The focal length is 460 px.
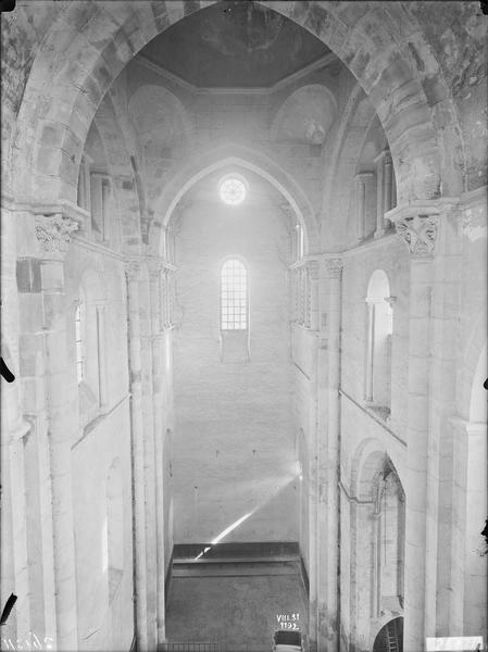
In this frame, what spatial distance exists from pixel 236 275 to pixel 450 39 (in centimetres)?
1398

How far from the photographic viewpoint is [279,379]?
1900cm

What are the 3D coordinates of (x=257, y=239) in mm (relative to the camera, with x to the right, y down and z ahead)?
(530, -3513, 18594)

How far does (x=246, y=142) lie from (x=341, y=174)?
268 centimetres

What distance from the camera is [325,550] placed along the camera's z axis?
12.6m

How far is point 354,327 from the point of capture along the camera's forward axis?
11.1 m

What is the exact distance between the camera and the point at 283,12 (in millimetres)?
6027

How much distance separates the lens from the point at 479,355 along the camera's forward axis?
5344 millimetres

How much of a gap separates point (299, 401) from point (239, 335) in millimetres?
3874

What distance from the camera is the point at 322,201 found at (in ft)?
40.4

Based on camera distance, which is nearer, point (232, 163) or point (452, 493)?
point (452, 493)

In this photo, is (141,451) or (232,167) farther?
(232,167)

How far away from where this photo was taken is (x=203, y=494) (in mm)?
18984

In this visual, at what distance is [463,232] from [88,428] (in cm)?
691

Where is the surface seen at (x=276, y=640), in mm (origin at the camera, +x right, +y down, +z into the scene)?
(972, 9379, 13633)

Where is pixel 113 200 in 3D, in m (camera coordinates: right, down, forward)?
(-3.17, -3.05, 11.10)

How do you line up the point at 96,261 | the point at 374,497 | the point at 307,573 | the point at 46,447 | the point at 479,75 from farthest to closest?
the point at 307,573, the point at 374,497, the point at 96,261, the point at 46,447, the point at 479,75

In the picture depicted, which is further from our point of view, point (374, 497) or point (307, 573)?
point (307, 573)

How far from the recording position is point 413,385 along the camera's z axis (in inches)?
249

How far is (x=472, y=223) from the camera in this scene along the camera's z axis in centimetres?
546

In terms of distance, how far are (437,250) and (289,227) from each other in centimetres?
1284

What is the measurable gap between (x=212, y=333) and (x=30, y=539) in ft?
44.1

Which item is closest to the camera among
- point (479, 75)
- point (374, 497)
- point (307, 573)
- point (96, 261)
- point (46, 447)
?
point (479, 75)
